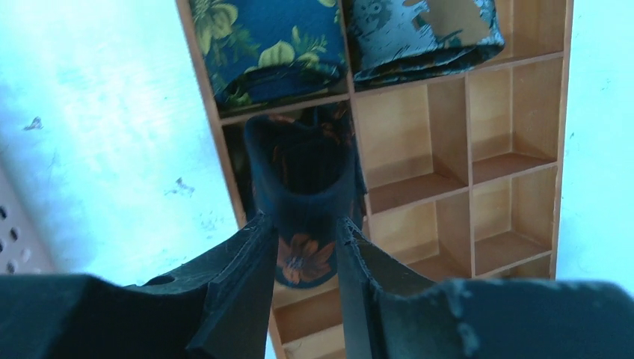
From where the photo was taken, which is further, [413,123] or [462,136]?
[413,123]

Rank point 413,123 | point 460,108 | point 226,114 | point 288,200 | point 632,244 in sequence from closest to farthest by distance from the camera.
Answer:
point 288,200 → point 226,114 → point 460,108 → point 413,123 → point 632,244

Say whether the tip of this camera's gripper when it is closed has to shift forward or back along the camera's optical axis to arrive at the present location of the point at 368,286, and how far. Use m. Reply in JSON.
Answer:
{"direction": "back", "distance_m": 0.079}

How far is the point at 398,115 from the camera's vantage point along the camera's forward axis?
0.263 metres

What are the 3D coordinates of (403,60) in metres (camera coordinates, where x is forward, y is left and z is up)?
(0.228, -0.062, 0.087)

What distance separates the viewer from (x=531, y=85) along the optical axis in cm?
26.4

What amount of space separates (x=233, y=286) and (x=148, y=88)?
186mm

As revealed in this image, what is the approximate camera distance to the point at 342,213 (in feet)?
0.533

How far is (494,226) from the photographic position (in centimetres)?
32.2

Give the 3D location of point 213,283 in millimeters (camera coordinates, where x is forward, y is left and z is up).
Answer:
(70, 22, -22)

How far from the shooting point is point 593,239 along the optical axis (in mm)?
366

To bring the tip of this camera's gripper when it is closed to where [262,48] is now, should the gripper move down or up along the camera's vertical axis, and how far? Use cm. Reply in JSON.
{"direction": "up", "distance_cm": 7.6}

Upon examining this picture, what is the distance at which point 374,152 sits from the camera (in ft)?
0.875

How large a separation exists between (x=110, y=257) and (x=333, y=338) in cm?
20.5

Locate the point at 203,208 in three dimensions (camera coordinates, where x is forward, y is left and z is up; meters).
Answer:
(0.244, 0.084, -0.019)

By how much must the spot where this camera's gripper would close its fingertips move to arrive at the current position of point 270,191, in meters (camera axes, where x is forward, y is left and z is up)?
(0.009, 0.017, 0.013)

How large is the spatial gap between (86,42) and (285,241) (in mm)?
176

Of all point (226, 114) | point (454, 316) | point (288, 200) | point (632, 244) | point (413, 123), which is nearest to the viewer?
point (454, 316)

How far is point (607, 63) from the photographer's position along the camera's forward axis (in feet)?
0.995

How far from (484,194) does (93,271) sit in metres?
0.338

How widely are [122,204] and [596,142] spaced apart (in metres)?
0.441

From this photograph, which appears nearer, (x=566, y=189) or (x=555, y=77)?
(x=555, y=77)

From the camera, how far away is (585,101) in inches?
12.17

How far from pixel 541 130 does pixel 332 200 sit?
8.52 inches

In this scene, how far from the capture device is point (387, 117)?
26.1cm

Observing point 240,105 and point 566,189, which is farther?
point 566,189

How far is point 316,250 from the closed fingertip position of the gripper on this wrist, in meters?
0.022
